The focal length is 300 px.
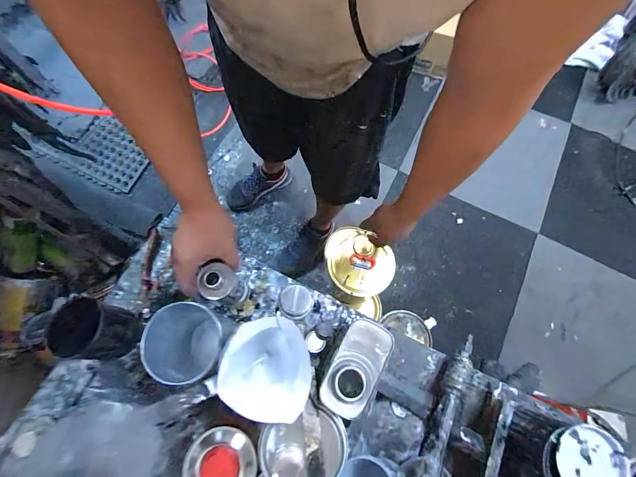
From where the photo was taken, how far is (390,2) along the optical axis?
21.9 centimetres

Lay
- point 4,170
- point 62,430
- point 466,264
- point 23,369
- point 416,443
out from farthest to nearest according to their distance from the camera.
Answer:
point 466,264
point 23,369
point 4,170
point 416,443
point 62,430

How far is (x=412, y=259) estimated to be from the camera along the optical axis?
113.4 centimetres

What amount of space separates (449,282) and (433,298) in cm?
9.2

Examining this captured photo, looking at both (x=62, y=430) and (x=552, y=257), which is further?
(x=552, y=257)

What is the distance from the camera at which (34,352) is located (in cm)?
81.8

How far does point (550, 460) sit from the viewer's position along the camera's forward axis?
0.391 metres

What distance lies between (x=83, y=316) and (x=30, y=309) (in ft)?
2.108

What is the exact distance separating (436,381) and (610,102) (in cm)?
161.0

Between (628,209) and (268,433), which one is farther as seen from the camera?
(628,209)

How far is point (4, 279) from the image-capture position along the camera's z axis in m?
0.793

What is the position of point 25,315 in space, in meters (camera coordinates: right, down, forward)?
(-0.795, 0.209, 0.823)

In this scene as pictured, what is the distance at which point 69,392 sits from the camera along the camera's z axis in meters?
0.492

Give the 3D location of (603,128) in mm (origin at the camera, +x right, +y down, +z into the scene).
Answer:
(1301, -500, 1381)

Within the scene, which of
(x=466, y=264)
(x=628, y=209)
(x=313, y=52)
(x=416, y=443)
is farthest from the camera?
(x=628, y=209)

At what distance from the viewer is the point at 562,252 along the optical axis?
1.227 m

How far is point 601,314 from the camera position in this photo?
1118 millimetres

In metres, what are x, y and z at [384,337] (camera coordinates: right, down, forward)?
(0.082, 0.122, 0.374)

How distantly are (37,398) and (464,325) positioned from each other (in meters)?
1.129

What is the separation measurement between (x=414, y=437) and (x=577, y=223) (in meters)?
1.421

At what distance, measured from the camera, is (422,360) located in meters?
0.534

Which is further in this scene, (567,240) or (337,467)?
(567,240)

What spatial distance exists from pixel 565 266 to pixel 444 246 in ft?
1.662
